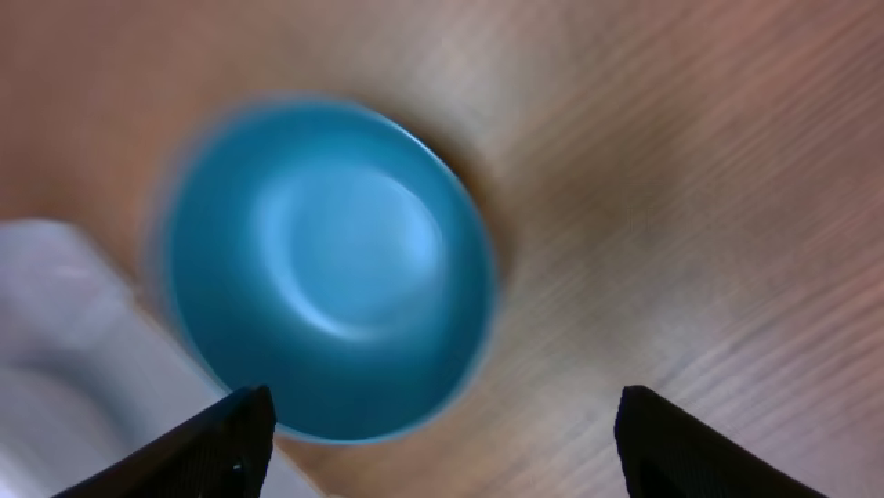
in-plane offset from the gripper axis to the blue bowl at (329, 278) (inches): left: 2.7, then down: 2.5
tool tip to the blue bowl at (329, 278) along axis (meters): 0.176
